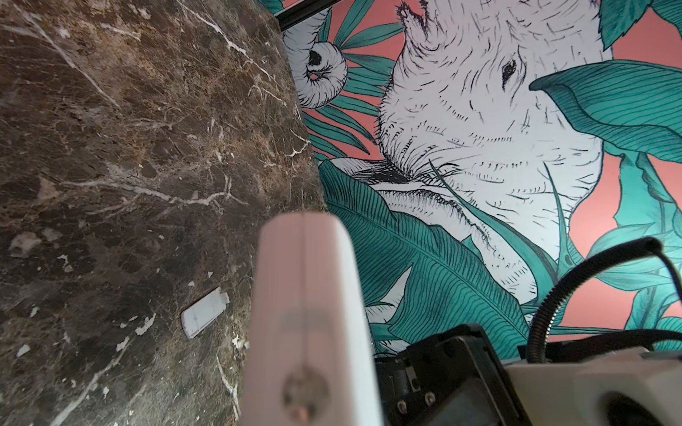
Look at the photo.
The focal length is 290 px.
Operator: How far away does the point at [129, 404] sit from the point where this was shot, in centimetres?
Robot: 20.8 cm
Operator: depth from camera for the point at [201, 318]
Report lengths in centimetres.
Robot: 28.8 cm
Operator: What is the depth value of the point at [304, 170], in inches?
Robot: 25.7 in
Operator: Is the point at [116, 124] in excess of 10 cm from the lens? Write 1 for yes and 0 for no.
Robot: 1
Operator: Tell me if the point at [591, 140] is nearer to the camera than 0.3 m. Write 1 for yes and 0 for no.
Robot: 0
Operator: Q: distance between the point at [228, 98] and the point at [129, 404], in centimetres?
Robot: 36.1 cm
